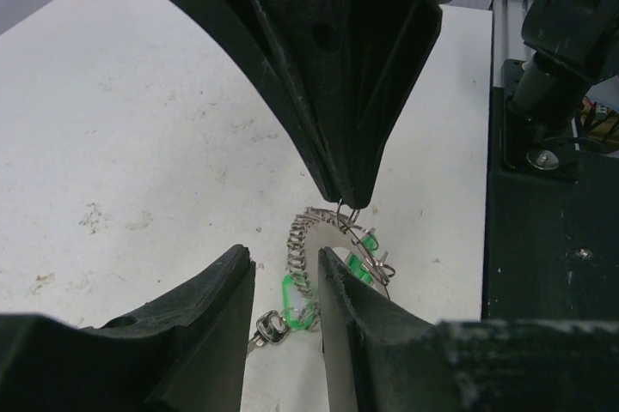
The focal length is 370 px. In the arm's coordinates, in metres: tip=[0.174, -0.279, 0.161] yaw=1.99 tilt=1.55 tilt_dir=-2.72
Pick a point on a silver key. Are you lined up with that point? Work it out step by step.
Silver key: at (273, 330)
Going straight down, the gripper lands at: (291, 363)
Offset right in the picture ≈ -0.014 m
Offset up in the picture ≈ 0.024 m
Picture right, in the arm's axes = (cos(yaw), sin(yaw)) = (cos(1.99), sin(1.99)) = (-0.407, 0.913)
Picture up, in the arm's axes = (-sin(yaw), cos(yaw)) = (-0.913, -0.407)
Move = offset right · picture right + offset up · picture up = -0.014 · (-0.407, 0.913) + 0.024 · (-0.913, -0.407) = (-0.016, -0.023) m
New position = tip + move = (0.174, -0.279) + (-0.016, -0.023) = (0.158, -0.302) m
Distance to move = √((-0.016)² + (-0.023)²) = 0.028 m
Lined up (within 0.02 m)? 0.028 ≥ 0.02, so no
